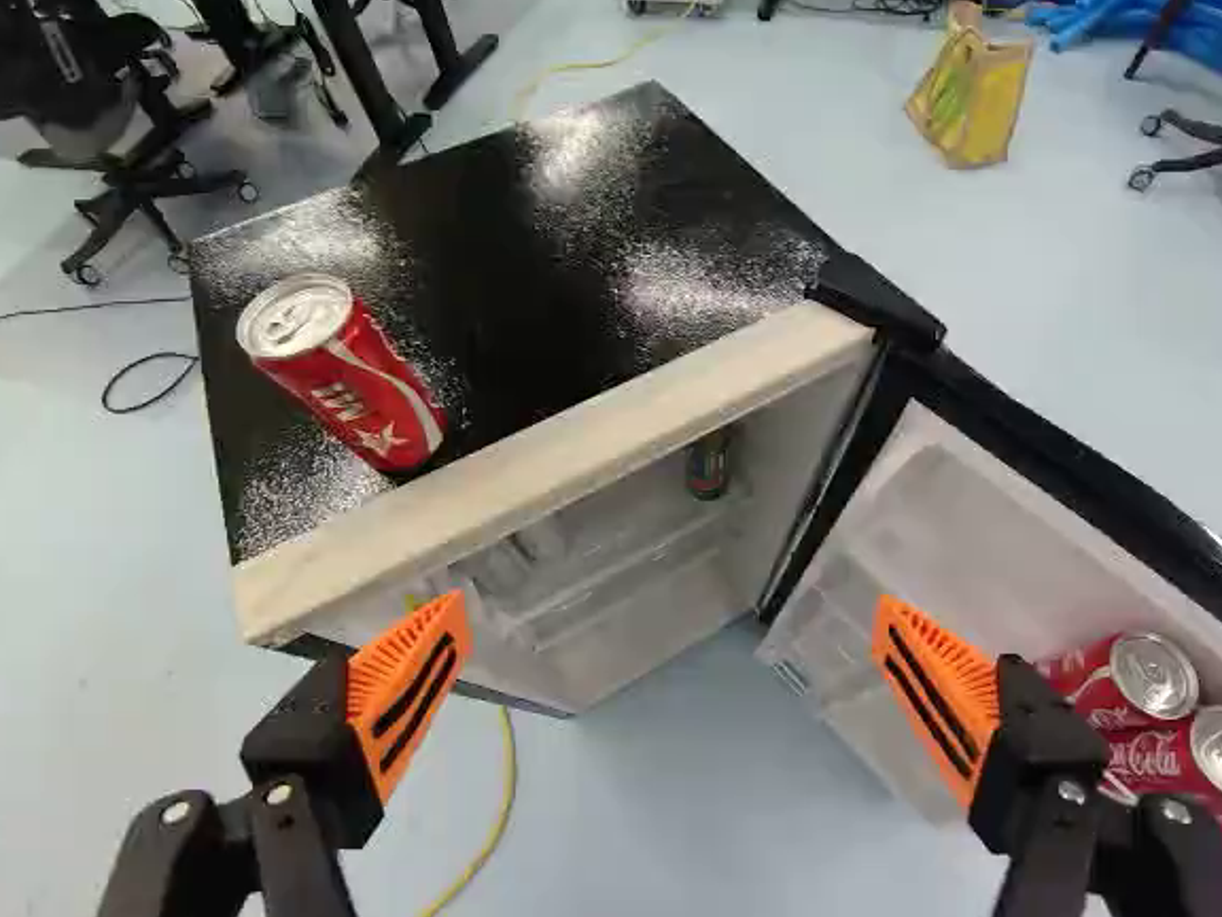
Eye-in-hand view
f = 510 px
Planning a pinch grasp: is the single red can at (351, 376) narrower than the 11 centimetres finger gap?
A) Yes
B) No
A
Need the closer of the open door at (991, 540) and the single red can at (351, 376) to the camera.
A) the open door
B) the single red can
B
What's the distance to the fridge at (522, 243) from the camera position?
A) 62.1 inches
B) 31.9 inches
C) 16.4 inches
C
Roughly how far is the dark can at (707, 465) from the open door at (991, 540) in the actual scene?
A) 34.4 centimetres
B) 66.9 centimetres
A
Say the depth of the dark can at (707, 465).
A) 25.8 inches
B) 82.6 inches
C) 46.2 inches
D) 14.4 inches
A
